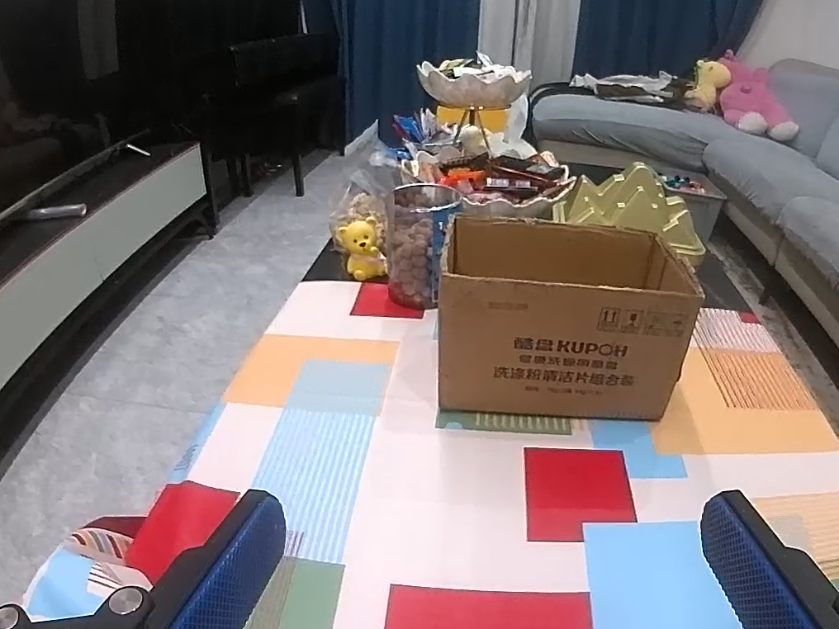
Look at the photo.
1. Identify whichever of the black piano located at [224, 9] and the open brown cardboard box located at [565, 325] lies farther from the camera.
Of the black piano located at [224, 9] and the open brown cardboard box located at [565, 325], the one with the larger depth is the black piano.
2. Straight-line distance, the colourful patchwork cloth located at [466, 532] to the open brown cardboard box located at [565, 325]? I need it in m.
The distance separating the colourful patchwork cloth located at [466, 532] and the open brown cardboard box located at [565, 325] is roughly 0.192 m.
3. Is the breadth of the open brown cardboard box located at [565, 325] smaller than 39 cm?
Yes
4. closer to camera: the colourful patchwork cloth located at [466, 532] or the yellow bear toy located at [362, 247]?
Between the colourful patchwork cloth located at [466, 532] and the yellow bear toy located at [362, 247], the one that comes first in depth is the colourful patchwork cloth.
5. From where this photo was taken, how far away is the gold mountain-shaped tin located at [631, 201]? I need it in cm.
The camera sees the gold mountain-shaped tin located at [631, 201] at a depth of 61.6 cm.
